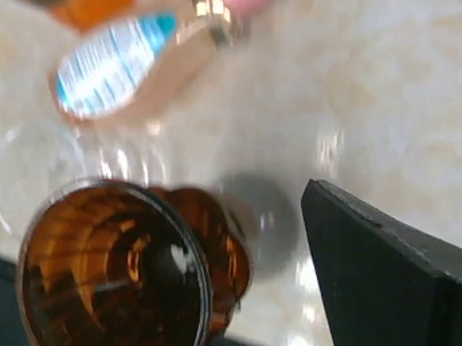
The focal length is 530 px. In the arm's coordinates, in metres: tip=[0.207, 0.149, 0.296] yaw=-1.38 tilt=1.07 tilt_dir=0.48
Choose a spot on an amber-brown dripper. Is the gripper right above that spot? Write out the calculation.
Amber-brown dripper: at (134, 274)
Going straight down, the gripper lands at: (325, 186)
Gap right in the image: about -0.090 m
Gap up in the image: about -0.052 m
Image right, in the arm's axes = (cos(yaw), sin(yaw)) = (cos(-1.38), sin(-1.38)) = (0.190, -0.982)
Image up, in the arm's axes = (-sin(yaw), cos(yaw)) = (0.982, 0.190)
Move = gap right * image right + gap up * image up = -0.090 * (0.190, -0.982) + (-0.052) * (0.982, 0.190) = (-0.068, 0.079) m
Goal = tip + move = (0.207, 0.149) + (-0.068, 0.079) = (0.139, 0.228) m
Length of the move = sqrt((-0.068)^2 + 0.079^2) = 0.104 m
Lined up (within 0.02 m)? 0.104 >= 0.02, so no
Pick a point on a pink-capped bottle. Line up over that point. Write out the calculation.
Pink-capped bottle: at (130, 63)
Going straight down, the gripper lands at: (325, 186)
Gap right in the image: about -0.141 m
Gap up in the image: about 0.099 m
Image right, in the arm's axes = (cos(yaw), sin(yaw)) = (cos(-1.38), sin(-1.38)) = (0.190, -0.982)
Image up, in the arm's axes = (-sin(yaw), cos(yaw)) = (0.982, 0.190)
Move = gap right * image right + gap up * image up = -0.141 * (0.190, -0.982) + 0.099 * (0.982, 0.190) = (0.070, 0.157) m
Goal = tip + move = (0.207, 0.149) + (0.070, 0.157) = (0.277, 0.306) m
Length of the move = sqrt(0.070^2 + 0.157^2) = 0.172 m
Already lined up (within 0.02 m)? 0.172 >= 0.02, so no
